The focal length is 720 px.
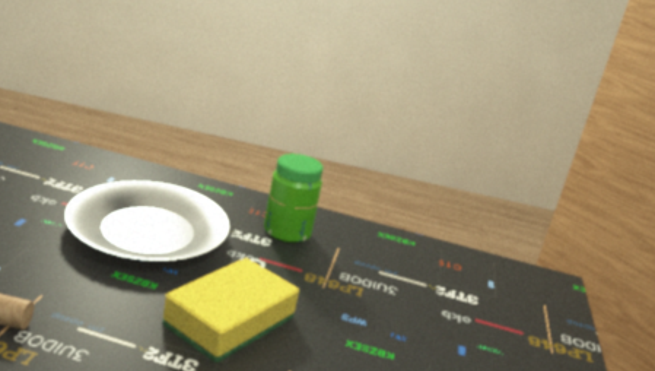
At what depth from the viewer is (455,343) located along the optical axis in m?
0.754

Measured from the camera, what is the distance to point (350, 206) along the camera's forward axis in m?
2.917

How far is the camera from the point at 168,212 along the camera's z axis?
0.876 meters

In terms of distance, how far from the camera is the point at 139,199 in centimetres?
88.1

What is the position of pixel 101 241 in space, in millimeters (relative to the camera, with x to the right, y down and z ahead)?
(-245, 61, 772)

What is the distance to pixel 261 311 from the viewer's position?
0.679 meters

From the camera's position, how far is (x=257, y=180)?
9.742 ft

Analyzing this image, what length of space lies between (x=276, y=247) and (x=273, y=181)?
78 millimetres

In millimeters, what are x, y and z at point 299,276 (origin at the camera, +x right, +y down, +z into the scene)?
(-32, 102, 811)

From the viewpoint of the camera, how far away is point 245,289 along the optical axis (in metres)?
0.703

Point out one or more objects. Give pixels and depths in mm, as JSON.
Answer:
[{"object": "sponge", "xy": [229, 308], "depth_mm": 669}, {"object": "plate", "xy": [148, 221], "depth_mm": 847}, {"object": "jar", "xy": [293, 197], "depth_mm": 845}]

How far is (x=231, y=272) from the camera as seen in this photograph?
2.381 feet
